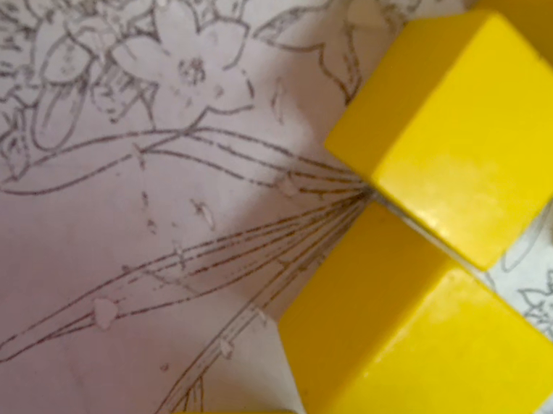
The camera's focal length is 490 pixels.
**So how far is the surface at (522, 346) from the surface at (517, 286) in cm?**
3.7 cm.

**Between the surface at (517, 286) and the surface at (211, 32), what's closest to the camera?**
The surface at (211, 32).

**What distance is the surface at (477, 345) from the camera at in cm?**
7.1 cm.

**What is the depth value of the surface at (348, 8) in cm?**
8.6 cm.

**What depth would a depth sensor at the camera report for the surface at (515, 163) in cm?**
7.0 cm.

